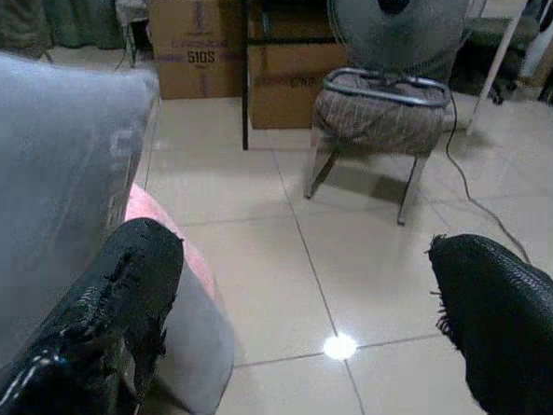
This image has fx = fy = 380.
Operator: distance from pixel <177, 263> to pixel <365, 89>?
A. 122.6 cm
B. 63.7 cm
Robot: A. 122.6 cm
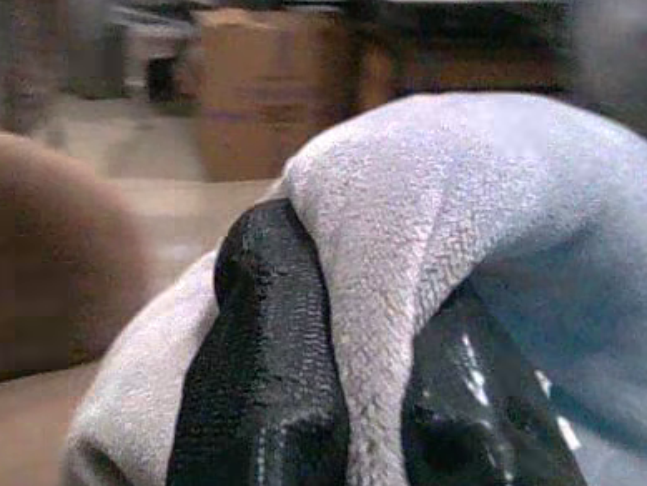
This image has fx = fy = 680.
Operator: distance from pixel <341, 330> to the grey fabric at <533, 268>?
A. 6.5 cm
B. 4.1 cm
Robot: B. 4.1 cm
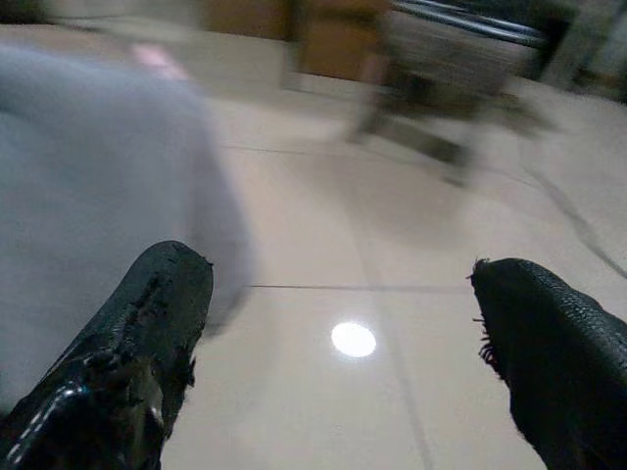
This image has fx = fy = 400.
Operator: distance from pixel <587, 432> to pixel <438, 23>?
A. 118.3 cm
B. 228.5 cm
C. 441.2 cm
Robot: A. 118.3 cm
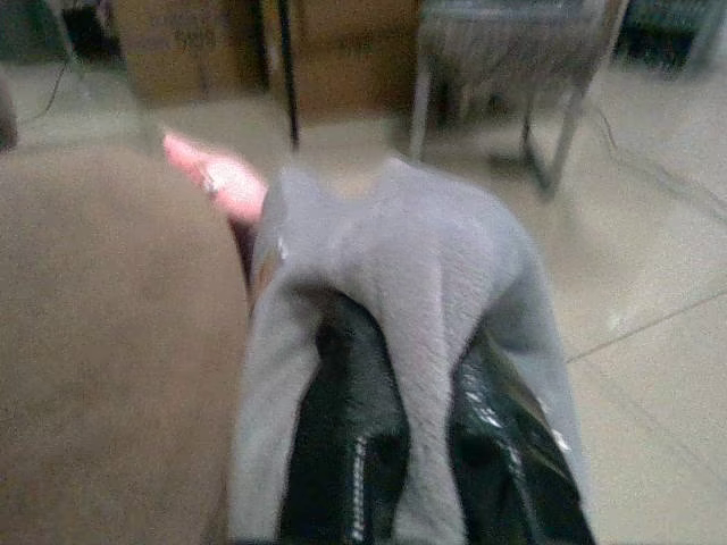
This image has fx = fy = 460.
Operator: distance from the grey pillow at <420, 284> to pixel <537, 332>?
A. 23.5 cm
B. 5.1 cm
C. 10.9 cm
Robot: B. 5.1 cm
